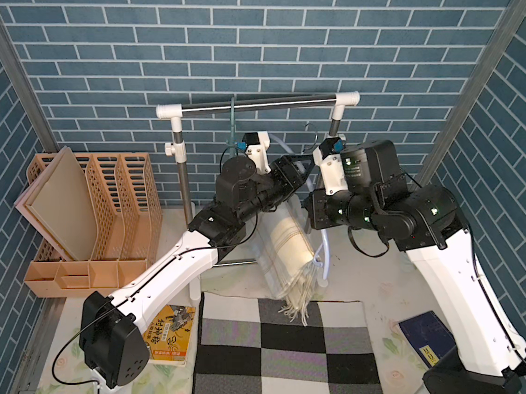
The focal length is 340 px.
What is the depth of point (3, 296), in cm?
84.6
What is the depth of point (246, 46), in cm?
84.9
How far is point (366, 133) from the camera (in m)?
1.05
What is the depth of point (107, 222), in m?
1.12
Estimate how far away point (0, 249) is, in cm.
84.1
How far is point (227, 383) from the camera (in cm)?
84.5
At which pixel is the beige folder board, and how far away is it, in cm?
(60, 199), 94.9 cm
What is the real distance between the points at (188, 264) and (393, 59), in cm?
77.4
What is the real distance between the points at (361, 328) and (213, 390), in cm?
43.4
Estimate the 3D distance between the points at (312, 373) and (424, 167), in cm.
75.9
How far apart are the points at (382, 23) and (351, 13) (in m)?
0.08
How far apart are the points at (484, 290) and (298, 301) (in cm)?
43.6
